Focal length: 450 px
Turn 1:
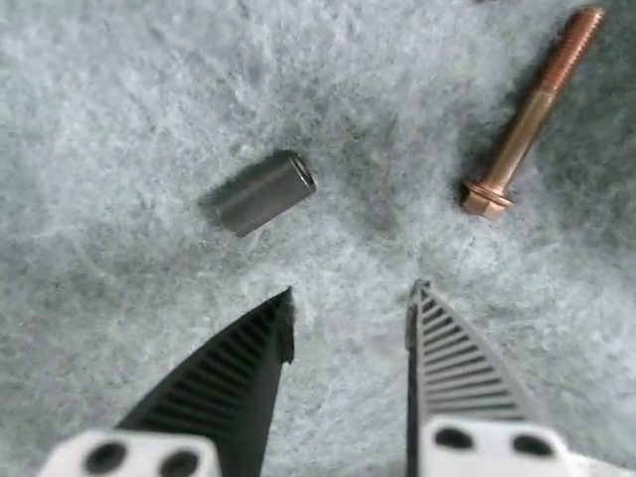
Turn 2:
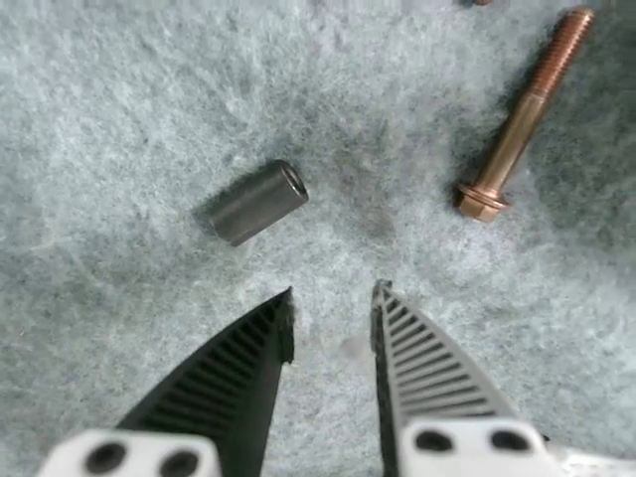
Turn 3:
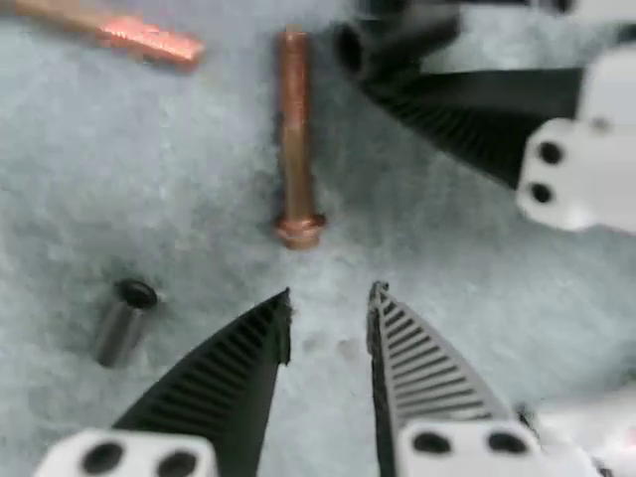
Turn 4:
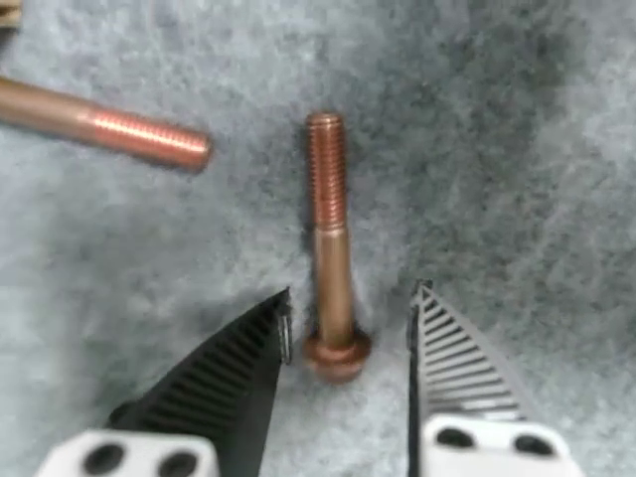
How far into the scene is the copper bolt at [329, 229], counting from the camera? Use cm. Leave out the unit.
12.5
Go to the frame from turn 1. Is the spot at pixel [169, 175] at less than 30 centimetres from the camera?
yes
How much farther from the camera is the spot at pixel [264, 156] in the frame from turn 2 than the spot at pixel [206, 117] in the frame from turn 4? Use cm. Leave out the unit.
5.1
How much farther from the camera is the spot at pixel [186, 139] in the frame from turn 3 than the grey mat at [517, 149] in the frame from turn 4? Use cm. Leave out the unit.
4.2
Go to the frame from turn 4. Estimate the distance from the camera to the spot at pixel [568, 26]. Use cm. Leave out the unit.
10.5
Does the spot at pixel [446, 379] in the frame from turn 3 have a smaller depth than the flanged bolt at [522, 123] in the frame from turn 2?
yes
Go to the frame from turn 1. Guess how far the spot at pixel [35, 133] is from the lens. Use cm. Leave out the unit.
16.3
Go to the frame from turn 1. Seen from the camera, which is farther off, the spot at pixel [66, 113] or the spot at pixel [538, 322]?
spot at pixel [538, 322]
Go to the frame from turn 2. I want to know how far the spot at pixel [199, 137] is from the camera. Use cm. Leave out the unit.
16.4
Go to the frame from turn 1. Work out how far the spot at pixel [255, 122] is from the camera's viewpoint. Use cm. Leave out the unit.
16.2
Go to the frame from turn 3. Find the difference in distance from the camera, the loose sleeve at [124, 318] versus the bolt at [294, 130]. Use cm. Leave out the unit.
2.9
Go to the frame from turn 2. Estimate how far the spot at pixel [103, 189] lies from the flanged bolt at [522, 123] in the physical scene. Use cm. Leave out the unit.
15.6
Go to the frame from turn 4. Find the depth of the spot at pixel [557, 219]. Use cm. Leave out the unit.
12.5
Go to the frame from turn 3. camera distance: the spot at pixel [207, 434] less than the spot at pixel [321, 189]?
yes
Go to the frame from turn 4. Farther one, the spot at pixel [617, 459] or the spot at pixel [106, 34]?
spot at pixel [617, 459]
